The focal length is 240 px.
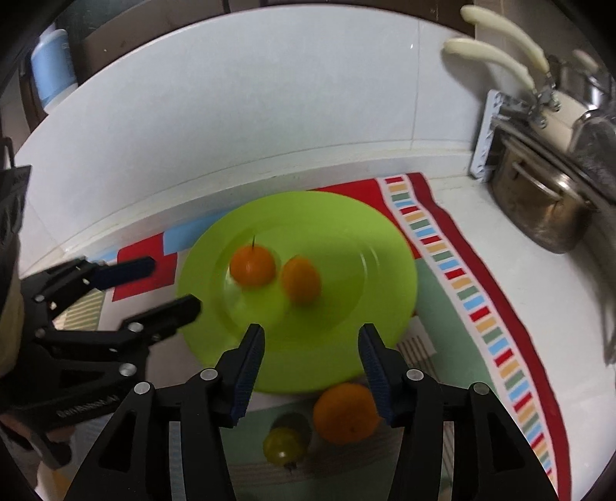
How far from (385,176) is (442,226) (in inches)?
4.21

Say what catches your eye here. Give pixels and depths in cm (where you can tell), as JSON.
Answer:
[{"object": "steel pot", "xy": [539, 208]}, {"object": "colourful cloth", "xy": [481, 293], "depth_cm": 19.1}, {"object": "lime green plate", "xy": [370, 270], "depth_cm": 21.0}, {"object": "yellow-green fruit", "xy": [283, 447], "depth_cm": 11.2}]

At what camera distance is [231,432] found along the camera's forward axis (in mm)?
137

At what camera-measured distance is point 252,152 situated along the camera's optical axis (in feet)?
0.827

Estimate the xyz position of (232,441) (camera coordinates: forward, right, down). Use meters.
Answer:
(0.132, -0.058, 0.130)

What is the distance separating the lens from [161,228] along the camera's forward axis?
26.8cm

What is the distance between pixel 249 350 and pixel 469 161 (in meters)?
0.424

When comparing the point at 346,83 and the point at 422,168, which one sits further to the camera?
the point at 422,168

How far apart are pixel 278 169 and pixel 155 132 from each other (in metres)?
0.160

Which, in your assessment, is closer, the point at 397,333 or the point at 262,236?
the point at 397,333

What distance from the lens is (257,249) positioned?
209mm

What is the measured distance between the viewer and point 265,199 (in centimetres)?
27.4

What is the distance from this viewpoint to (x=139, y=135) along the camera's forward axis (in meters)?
0.186

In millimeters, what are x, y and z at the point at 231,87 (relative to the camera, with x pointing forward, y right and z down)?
(185, -84, -185)

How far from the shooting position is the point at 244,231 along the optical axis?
25.3cm

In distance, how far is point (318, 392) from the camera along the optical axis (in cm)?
15.6

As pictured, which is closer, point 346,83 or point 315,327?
point 315,327

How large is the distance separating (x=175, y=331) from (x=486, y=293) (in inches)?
10.35
